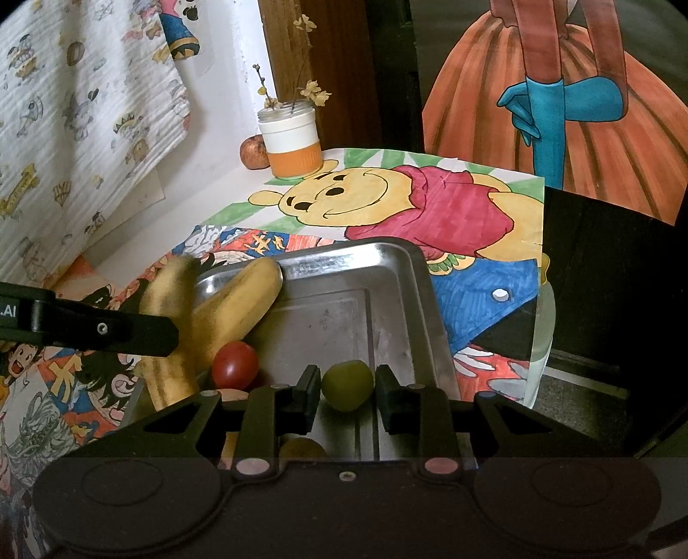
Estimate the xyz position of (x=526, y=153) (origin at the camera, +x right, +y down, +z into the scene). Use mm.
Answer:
(351, -281, 514)

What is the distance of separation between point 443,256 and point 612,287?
2.137ft

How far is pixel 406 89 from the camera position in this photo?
1.814 ft

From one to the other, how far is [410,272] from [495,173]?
0.26 meters

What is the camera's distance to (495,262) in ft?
0.70

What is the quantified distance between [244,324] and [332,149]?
39.5 cm

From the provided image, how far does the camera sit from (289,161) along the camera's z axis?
420 millimetres

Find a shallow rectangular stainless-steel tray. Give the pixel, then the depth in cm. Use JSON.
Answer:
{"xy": [404, 275], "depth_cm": 21.8}

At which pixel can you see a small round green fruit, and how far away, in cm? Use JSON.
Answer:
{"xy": [347, 384], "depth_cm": 15.0}

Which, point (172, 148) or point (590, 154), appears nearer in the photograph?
point (172, 148)

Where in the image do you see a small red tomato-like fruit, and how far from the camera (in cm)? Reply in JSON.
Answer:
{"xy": [235, 364], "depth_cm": 17.1}

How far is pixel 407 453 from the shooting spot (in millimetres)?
136

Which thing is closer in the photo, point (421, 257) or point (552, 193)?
point (421, 257)

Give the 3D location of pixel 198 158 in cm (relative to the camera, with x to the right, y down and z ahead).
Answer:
(-24.6, -22.7, 45.3)

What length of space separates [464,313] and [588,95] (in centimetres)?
54.0

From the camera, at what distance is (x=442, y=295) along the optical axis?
208mm

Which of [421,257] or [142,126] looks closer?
[421,257]

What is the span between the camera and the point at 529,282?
0.19 m

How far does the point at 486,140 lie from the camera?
54.5cm

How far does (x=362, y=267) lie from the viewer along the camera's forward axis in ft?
0.80
